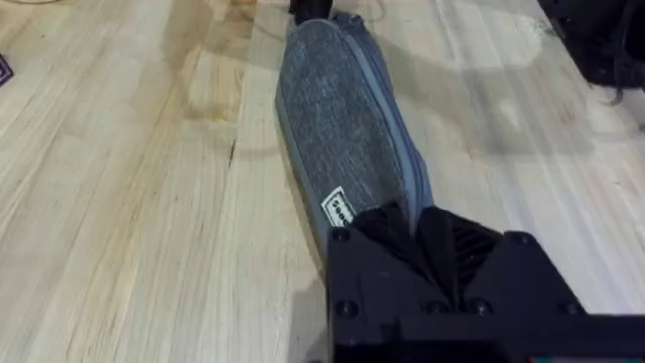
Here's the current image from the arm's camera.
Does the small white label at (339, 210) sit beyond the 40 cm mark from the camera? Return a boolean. False
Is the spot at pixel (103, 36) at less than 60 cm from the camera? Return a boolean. True
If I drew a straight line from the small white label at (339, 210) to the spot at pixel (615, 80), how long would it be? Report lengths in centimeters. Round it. 40
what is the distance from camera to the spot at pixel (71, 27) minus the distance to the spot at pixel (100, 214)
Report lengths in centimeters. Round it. 10
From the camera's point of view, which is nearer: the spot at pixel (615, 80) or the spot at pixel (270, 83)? spot at pixel (270, 83)
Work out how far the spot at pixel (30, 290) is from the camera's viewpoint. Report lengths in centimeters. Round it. 22
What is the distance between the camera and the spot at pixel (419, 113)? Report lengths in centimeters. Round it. 36
